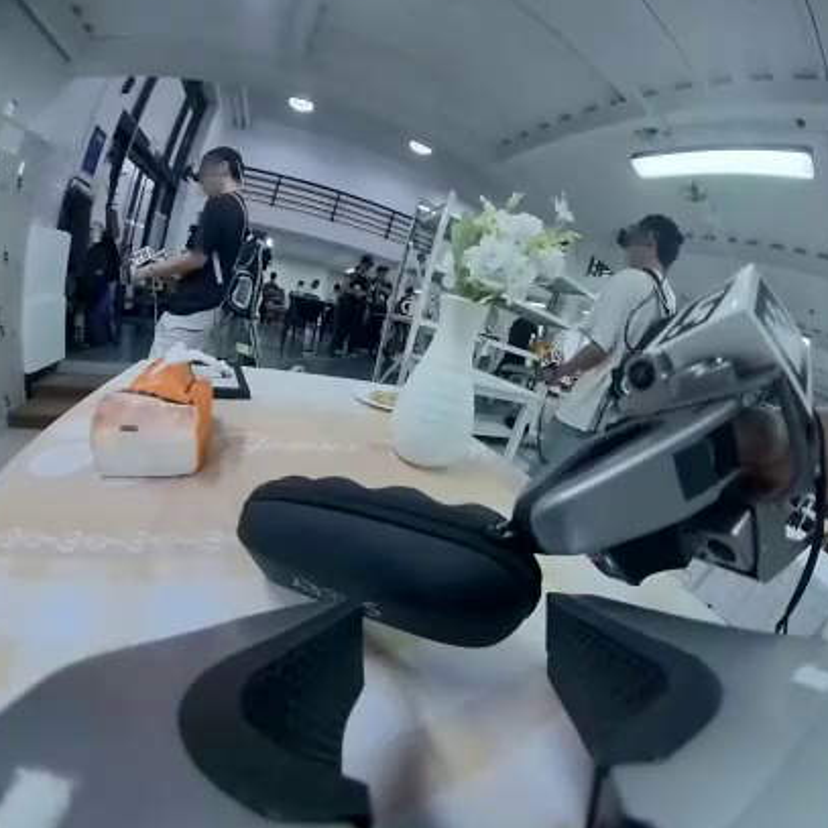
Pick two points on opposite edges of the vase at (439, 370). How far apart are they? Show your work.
Physical size ≈ 20.1 cm
Edges: (428, 466), (448, 294)
Size in the image = sqrt((448 - 428)^2 + (466 - 294)^2) = 173 px
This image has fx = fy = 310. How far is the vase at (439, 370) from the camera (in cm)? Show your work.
Depth = focal length * physical size / size in the image = 310 * 20.1 / 173 = 36.0 cm
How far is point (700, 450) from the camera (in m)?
0.098
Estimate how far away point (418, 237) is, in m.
2.381
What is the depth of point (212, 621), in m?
0.124
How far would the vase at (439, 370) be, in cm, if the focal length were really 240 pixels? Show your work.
Depth = focal length * physical size / size in the image = 240 * 20.1 / 173 = 27.9 cm
